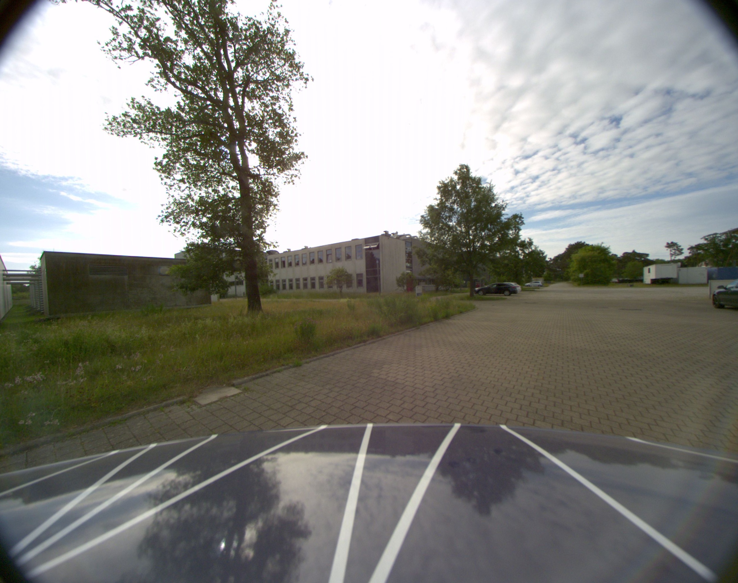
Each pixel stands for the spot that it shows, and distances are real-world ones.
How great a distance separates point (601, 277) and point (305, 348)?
76.9 m

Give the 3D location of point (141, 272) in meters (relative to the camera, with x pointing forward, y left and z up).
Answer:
(18.26, 16.12, 1.52)

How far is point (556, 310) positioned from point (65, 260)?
29.4 meters

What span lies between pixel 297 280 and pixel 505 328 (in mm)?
39143

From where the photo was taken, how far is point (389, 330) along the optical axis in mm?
8290

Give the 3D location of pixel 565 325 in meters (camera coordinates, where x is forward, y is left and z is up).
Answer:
(9.56, -7.20, -1.13)

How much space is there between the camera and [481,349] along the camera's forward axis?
6587 millimetres

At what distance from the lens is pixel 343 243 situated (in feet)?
123

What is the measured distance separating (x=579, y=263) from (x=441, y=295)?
53487mm

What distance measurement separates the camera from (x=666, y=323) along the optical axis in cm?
951

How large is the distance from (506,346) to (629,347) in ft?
9.45

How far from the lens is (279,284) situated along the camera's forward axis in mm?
50418

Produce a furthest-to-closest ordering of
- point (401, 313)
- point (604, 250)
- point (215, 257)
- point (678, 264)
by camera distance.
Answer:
1. point (604, 250)
2. point (678, 264)
3. point (215, 257)
4. point (401, 313)

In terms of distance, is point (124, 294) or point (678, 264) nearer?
point (124, 294)

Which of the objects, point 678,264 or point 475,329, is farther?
point 678,264

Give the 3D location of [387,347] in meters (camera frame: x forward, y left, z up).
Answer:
(6.84, -0.45, -1.39)

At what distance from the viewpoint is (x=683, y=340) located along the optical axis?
6747mm

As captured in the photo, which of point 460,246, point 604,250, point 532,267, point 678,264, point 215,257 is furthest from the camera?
point 604,250

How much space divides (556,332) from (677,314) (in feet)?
30.5

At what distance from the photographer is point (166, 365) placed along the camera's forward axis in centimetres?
464

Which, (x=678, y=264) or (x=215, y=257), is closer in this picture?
(x=215, y=257)

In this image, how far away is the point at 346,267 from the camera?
123ft

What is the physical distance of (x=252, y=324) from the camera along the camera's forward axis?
900cm
